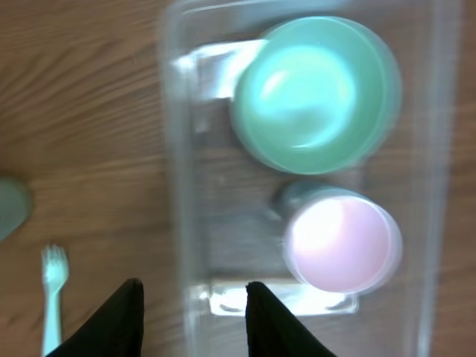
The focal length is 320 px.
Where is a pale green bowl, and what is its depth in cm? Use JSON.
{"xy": [316, 102], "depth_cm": 29.2}
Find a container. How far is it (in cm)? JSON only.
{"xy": [376, 323], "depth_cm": 35.1}
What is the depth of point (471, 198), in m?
0.317
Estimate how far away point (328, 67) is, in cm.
28.3
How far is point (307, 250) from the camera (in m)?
0.225
